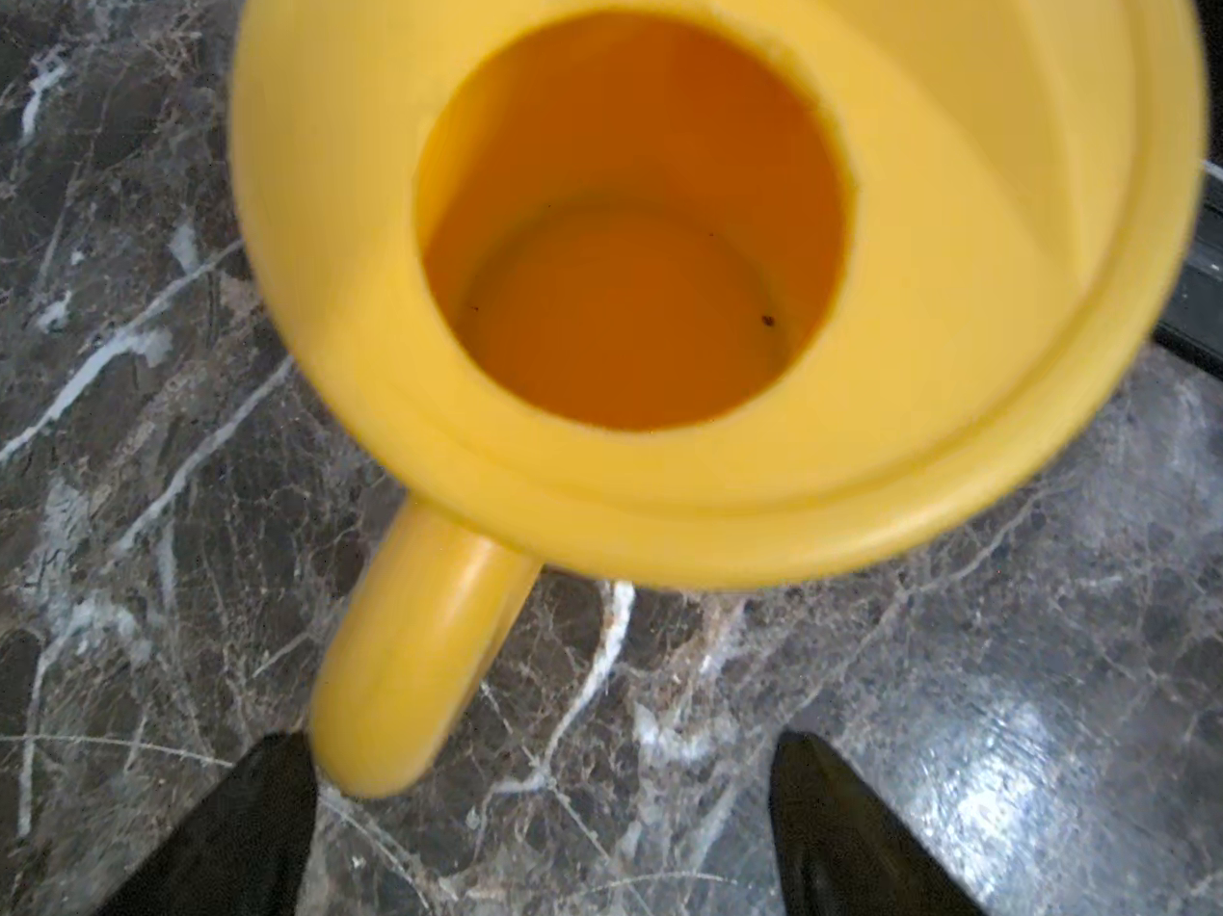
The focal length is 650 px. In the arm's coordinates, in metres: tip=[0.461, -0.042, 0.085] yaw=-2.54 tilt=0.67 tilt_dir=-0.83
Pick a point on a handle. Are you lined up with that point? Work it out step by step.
Handle: at (440, 591)
Where the gripper would land, going straight down: (565, 659)
Error right in the image: about -0.006 m
Error up in the image: about 0.025 m
Image right, in the arm's axes = (cos(yaw), sin(yaw)) = (cos(-2.54), sin(-2.54)) = (-0.824, -0.566)
Image up, in the arm's axes = (-sin(yaw), cos(yaw)) = (0.566, -0.824)
Move = error right * image right + error up * image up = -0.006 * (-0.824, -0.566) + 0.025 * (0.566, -0.824) = (0.019, -0.017) m
Goal = tip + move = (0.461, -0.042) + (0.019, -0.017) = (0.480, -0.059) m
Length of the move = sqrt(0.019^2 + (-0.017)^2) = 0.025 m
Lined up (within 0.02 m)? 0.025 >= 0.02, so no
